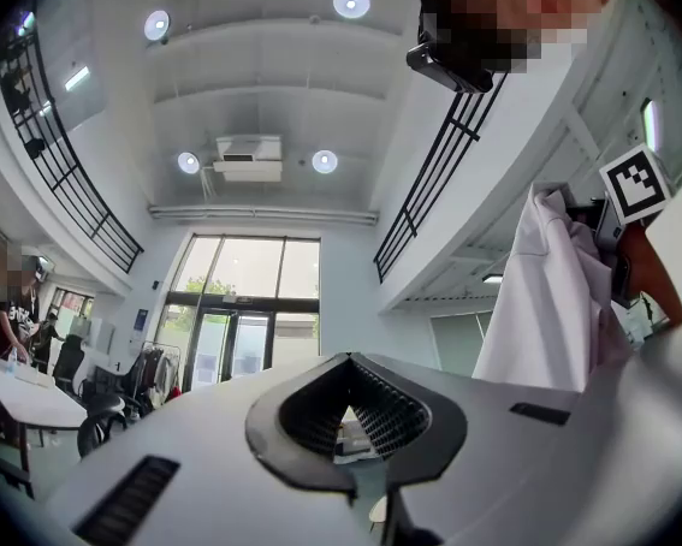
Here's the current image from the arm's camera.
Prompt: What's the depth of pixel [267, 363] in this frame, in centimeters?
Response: 316.3

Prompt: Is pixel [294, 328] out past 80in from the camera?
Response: yes

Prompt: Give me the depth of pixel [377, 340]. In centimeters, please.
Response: 352.4

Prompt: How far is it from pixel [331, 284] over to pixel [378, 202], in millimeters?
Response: 2354

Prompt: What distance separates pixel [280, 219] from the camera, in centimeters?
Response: 442.1

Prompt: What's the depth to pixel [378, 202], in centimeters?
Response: 431.0

